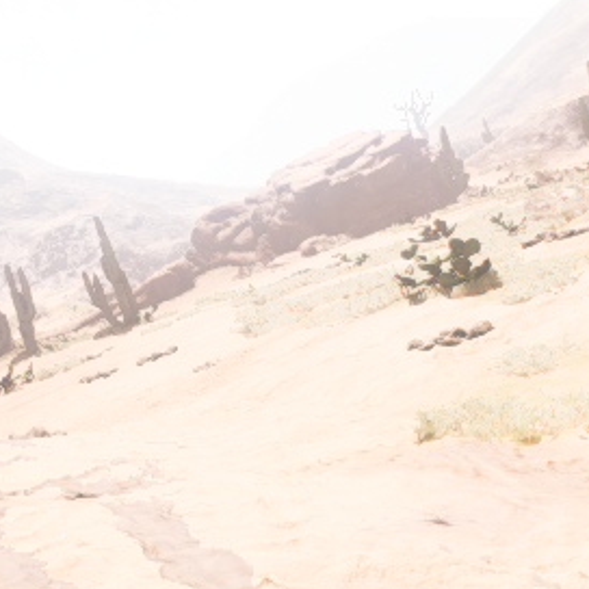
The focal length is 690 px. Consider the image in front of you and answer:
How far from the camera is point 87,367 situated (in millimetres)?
13746

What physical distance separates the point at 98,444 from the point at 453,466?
2.24 metres

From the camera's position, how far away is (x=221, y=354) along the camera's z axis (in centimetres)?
971

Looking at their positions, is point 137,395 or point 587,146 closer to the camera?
point 137,395

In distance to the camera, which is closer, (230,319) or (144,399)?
(144,399)

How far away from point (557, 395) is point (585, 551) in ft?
6.96

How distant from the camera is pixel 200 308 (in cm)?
2003

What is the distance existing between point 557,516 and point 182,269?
97.3ft

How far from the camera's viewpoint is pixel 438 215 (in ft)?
88.4

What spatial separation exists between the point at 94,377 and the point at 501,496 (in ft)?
31.5

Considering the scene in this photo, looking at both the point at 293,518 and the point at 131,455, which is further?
the point at 131,455

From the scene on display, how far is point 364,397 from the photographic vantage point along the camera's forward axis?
513cm

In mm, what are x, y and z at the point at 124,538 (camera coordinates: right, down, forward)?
(-514, 724, 2033)

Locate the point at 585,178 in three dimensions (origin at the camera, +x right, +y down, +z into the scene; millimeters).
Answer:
(7407, -3077, 19761)

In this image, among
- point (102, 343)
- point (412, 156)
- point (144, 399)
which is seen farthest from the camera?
point (412, 156)

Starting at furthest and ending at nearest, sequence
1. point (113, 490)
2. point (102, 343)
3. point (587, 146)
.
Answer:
point (587, 146) → point (102, 343) → point (113, 490)

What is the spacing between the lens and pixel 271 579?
1.78 metres

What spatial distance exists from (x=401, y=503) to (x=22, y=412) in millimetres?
8832

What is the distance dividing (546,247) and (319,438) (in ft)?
22.2

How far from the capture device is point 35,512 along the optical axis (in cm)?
218

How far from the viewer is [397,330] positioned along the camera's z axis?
738cm

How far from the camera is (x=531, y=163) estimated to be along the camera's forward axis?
40037mm

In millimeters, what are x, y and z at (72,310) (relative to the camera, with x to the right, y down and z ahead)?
(-15092, 1149, 44950)
